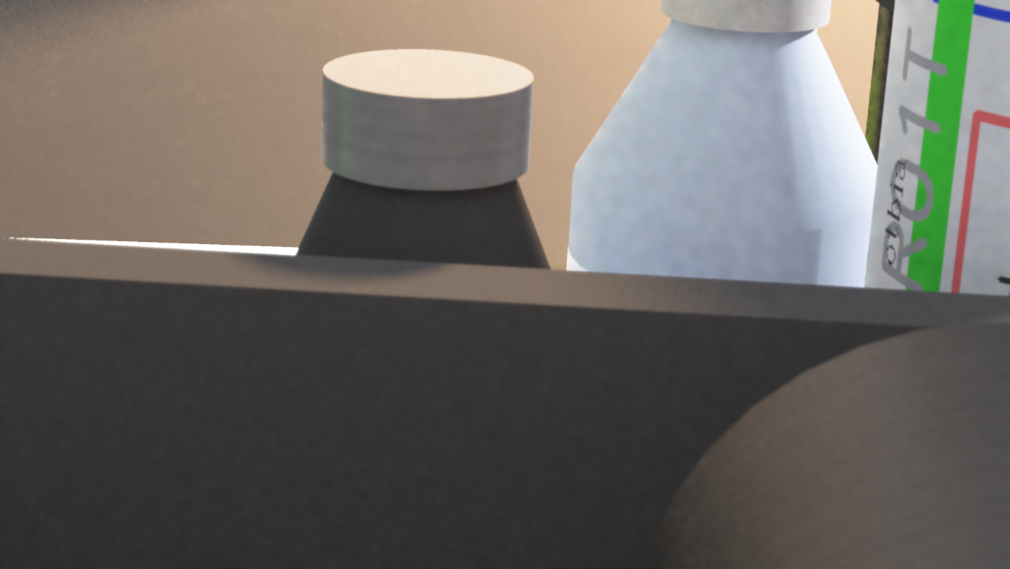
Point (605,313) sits 25 cm from the camera.
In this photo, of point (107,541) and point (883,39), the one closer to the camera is point (107,541).
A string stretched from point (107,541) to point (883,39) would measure 27 cm.
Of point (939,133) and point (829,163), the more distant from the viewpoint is point (829,163).
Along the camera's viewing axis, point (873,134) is 48 cm out.
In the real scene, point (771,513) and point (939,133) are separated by 13 cm, point to point.
